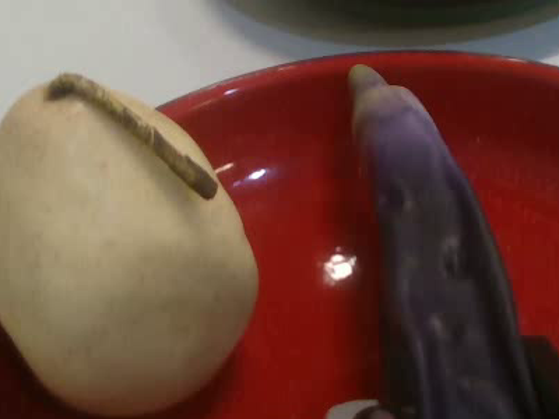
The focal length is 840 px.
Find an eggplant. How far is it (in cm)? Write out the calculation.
Pixel: (453, 342)
Opposite edges: (381, 309), (506, 278)
Apparent size = √((506 − 381)² + (309 − 278)²) = 129 px
Physical size ≈ 2.8 cm
Distance from the camera = focal length × physical size ÷ apparent size = 840 × 2.8 ÷ 129 = 18.2 cm
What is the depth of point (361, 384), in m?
0.242
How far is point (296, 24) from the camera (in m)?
0.379
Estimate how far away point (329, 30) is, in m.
0.372
